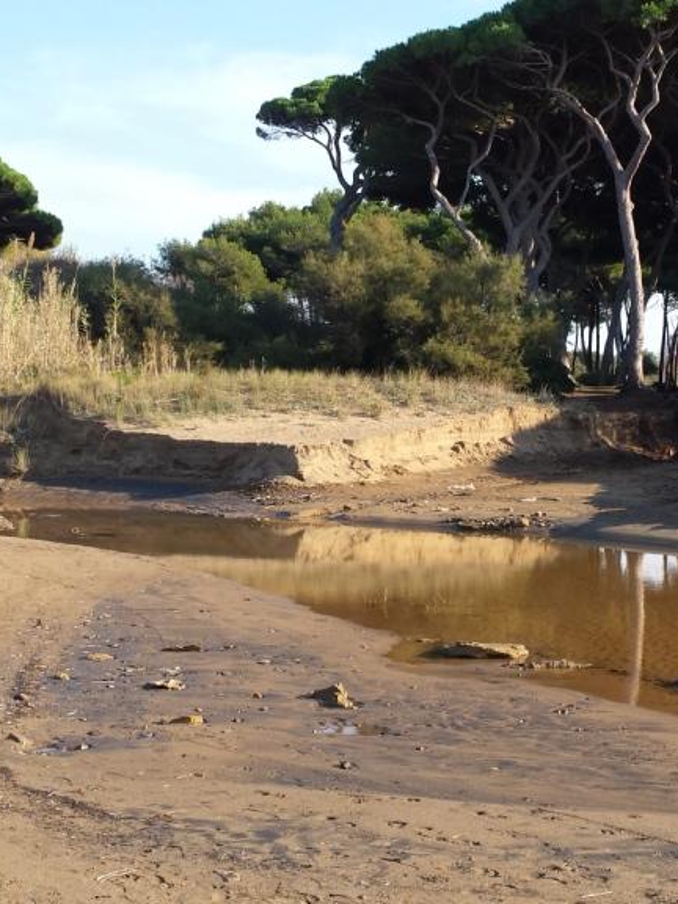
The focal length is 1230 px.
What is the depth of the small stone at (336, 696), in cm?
635.2
